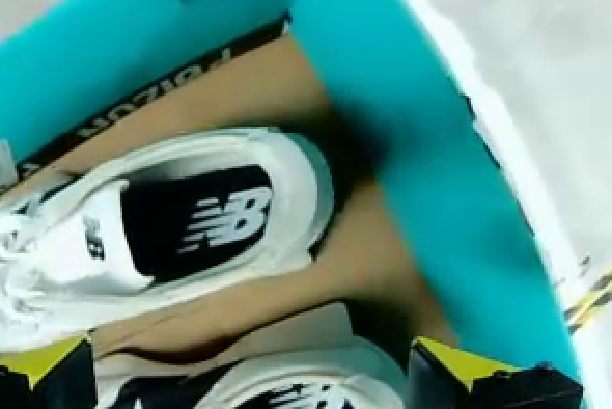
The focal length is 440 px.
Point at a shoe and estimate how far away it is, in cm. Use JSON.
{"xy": [106, 231], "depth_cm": 18.4}
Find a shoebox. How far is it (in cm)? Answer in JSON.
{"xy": [171, 48], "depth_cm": 23.0}
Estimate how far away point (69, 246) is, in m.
0.190
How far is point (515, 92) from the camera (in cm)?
104.8
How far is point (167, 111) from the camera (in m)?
0.292
